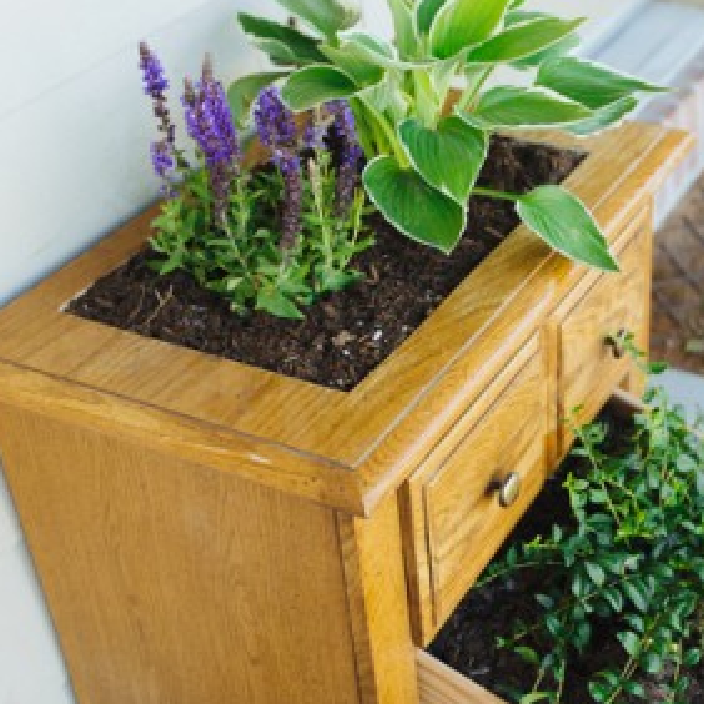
how long is the wooden drawer located at 478,488
Reply in plain English.
Answer:
My estimate is 0.27 m.
How far away does the wooden planter side panel located at 195,617 sit from the point where this was shot? Reply in plain English.
Answer:
It's 1.81 m away.
